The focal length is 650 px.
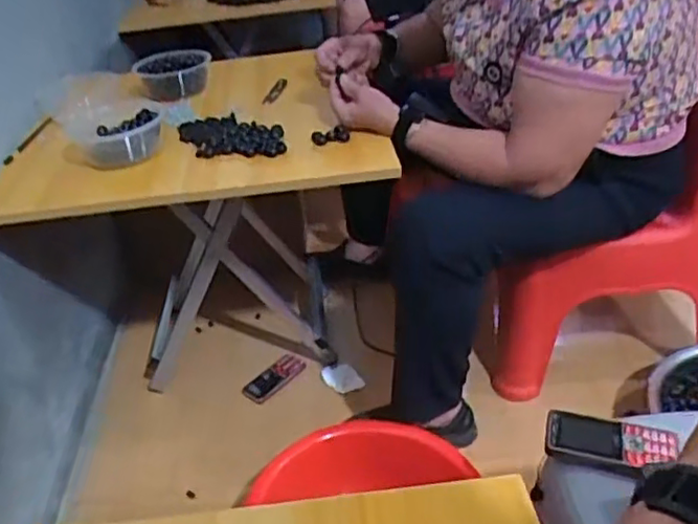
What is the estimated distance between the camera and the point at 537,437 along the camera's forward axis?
3.714 ft

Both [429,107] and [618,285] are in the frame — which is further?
[618,285]

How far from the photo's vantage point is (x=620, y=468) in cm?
68.2

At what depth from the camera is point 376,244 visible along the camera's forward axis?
148.8cm

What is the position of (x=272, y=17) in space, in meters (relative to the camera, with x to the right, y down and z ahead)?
(-0.220, -0.702, 1.863)

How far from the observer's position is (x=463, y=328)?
3.750 feet

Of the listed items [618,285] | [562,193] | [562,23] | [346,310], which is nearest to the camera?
[562,23]

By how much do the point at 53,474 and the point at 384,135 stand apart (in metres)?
0.781

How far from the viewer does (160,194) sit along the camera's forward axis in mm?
860

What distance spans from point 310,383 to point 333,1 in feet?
3.752

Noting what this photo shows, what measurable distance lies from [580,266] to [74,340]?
904 mm

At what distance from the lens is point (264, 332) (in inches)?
55.88

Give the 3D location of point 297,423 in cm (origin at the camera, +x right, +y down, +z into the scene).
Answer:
(-9.4, 29.6, 118.9)

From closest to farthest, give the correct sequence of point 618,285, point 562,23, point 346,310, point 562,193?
point 562,23 → point 562,193 → point 618,285 → point 346,310

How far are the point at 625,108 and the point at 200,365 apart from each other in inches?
35.90

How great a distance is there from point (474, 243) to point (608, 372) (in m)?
0.536

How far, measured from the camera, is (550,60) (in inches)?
30.81

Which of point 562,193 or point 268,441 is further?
point 268,441

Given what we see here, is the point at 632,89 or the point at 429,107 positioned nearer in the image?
the point at 632,89

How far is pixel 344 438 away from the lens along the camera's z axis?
1.013 meters

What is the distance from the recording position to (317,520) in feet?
1.413

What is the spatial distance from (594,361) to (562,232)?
0.430 metres

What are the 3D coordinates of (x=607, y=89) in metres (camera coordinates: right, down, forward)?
(0.305, -0.204, 0.791)
